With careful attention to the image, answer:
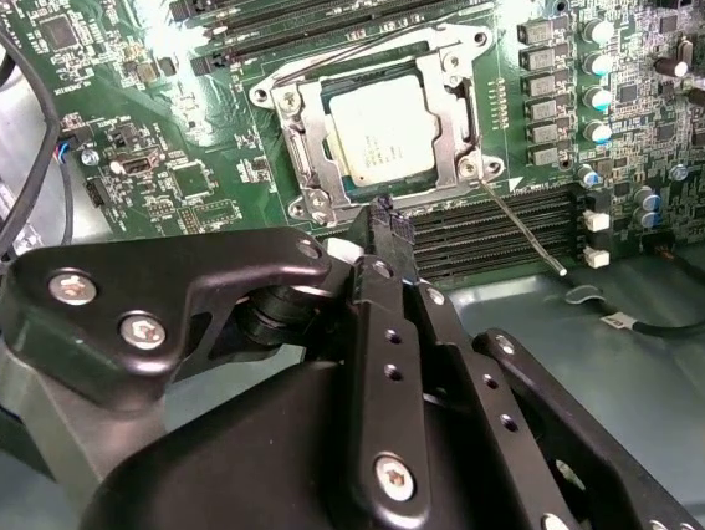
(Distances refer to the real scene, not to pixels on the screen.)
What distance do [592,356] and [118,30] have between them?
24.0 cm

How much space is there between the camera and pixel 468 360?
9.9 cm

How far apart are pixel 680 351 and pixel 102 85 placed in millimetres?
266

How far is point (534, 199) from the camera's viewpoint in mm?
231

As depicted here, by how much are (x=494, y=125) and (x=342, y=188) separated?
0.238 ft

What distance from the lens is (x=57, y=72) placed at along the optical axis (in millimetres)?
208

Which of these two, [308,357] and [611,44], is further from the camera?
[611,44]

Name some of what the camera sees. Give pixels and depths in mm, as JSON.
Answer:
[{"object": "thin locking lever", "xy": [521, 228], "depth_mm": 238}, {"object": "cpu cover", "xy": [450, 116], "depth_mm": 207}]

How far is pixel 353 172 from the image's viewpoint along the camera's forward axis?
22.1 cm

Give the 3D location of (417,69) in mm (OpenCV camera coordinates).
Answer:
(26, -80, 200)

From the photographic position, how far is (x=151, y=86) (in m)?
0.211

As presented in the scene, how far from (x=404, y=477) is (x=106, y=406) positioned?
42 mm

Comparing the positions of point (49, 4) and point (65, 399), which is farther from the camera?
point (49, 4)

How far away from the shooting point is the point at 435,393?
9.9 centimetres

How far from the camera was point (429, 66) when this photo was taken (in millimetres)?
197

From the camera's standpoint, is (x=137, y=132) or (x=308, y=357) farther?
(x=137, y=132)

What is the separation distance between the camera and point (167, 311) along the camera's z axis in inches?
2.96

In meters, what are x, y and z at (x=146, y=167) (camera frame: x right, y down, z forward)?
(-0.092, -0.044, 0.217)
